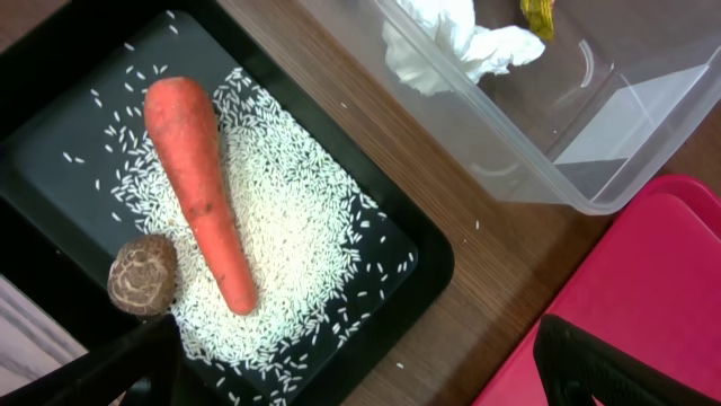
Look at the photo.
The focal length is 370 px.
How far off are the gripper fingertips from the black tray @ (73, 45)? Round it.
25 centimeters.
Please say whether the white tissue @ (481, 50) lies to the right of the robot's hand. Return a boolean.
True
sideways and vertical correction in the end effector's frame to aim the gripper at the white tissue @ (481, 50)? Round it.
Right: 8 centimeters; up: 6 centimeters.
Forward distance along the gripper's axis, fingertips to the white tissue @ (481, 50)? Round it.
19 centimeters.
